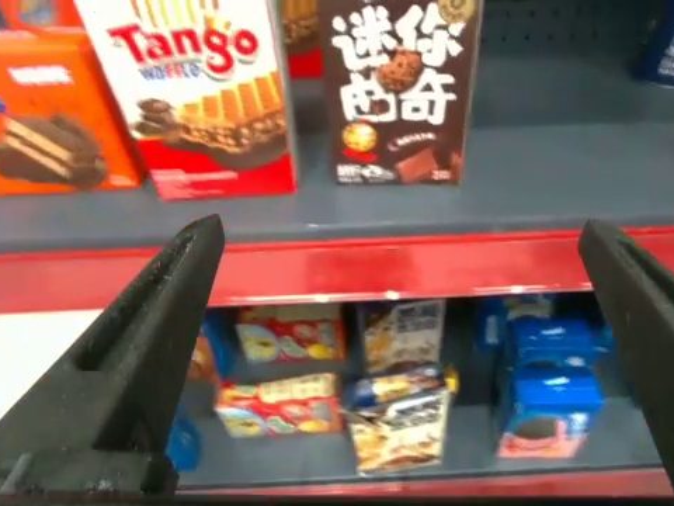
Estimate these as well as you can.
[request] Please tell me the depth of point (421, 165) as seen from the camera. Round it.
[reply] 31 cm
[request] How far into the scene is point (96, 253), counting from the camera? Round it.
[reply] 30 cm
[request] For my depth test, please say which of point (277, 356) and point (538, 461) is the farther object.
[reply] point (277, 356)
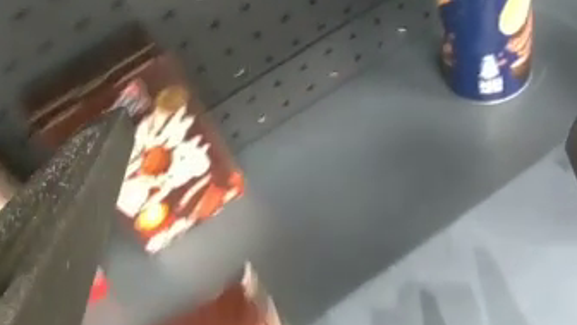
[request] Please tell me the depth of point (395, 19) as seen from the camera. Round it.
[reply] 47 cm
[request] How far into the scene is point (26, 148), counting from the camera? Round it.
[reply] 37 cm
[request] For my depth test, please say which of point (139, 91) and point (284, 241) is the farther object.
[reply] point (284, 241)
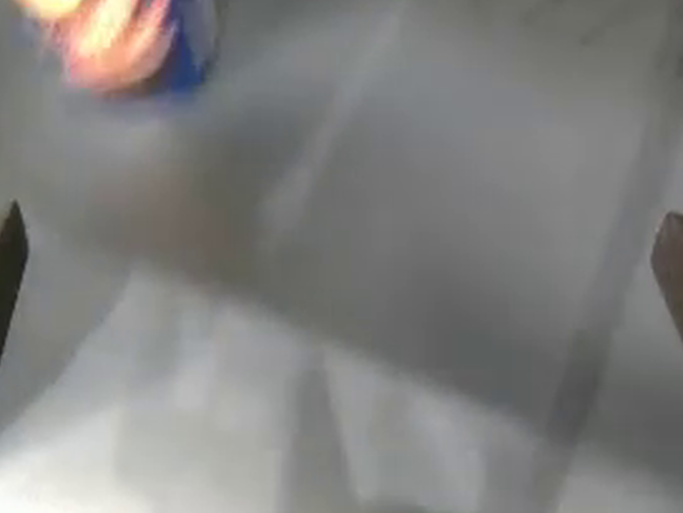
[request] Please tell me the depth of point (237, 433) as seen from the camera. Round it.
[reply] 29 cm
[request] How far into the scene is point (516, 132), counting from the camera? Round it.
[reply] 34 cm
